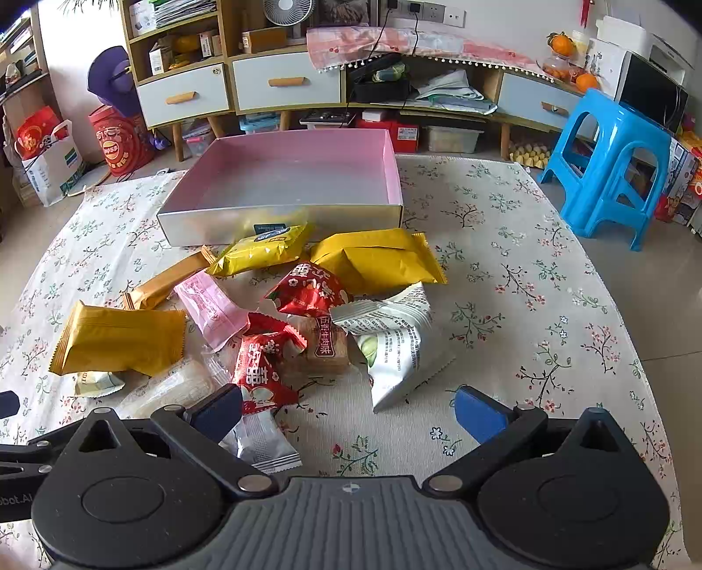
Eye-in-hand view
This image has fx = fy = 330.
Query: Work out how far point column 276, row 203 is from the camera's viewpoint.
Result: about 36.1 cm
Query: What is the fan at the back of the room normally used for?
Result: Blowing air to cool people
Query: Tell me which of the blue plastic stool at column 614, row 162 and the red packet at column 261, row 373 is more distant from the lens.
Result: the blue plastic stool
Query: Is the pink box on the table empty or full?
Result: Empty
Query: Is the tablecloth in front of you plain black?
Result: No, the tablecloth is pale with a floral pattern.
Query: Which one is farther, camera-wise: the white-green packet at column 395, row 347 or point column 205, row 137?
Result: point column 205, row 137
